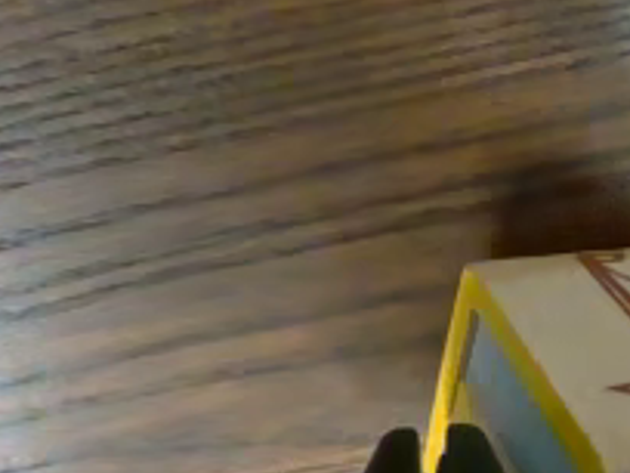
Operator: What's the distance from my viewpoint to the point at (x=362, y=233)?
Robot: Somewhere near 106 millimetres.
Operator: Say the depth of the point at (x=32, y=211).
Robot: Its depth is about 104 millimetres.
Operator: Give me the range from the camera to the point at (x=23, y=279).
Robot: I'd estimate 108 millimetres.
